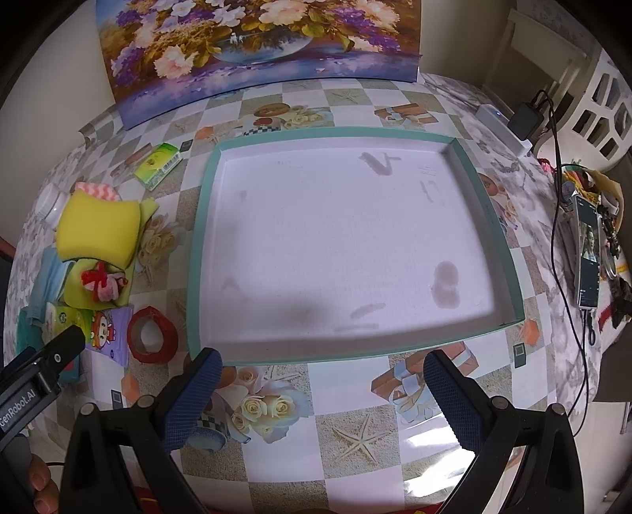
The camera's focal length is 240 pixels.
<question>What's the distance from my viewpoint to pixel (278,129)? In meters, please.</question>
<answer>0.273 m</answer>
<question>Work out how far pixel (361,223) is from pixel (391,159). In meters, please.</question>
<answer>0.101 m</answer>
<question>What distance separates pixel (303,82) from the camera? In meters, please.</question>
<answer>0.317 m</answer>
